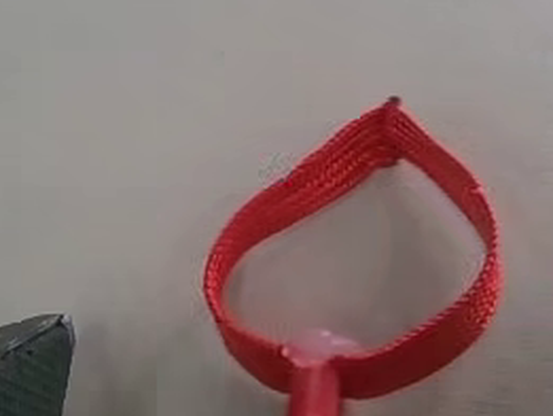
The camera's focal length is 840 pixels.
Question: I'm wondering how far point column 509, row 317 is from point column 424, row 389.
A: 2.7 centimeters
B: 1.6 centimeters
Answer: B

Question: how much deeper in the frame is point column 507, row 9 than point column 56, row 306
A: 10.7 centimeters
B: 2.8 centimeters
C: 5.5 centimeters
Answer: B

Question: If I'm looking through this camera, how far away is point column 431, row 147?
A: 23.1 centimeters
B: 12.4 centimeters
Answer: B

